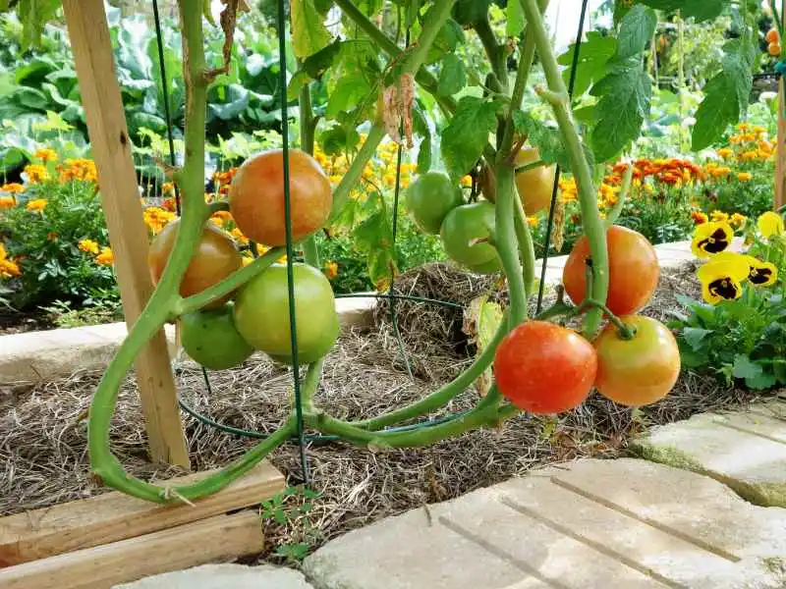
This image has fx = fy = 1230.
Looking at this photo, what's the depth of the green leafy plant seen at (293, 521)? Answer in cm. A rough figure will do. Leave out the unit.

99

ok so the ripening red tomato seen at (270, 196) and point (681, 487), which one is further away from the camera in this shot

point (681, 487)

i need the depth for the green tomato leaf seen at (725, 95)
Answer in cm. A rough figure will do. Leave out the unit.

82

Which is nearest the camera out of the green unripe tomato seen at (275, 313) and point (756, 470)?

green unripe tomato seen at (275, 313)

